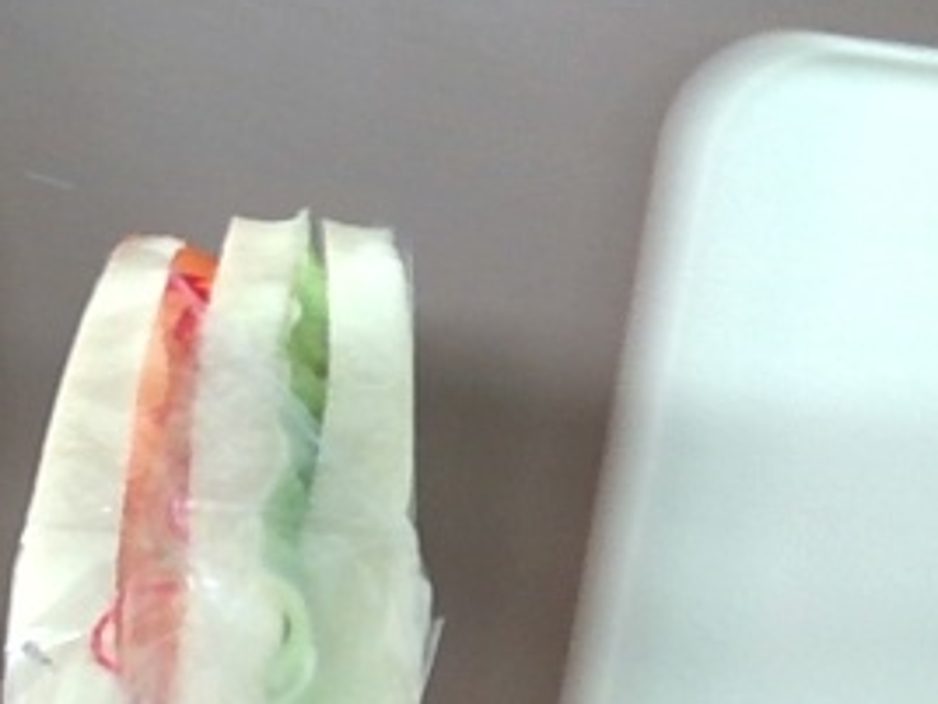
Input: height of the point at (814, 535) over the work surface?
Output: 0 mm
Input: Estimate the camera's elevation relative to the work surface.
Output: 388 mm
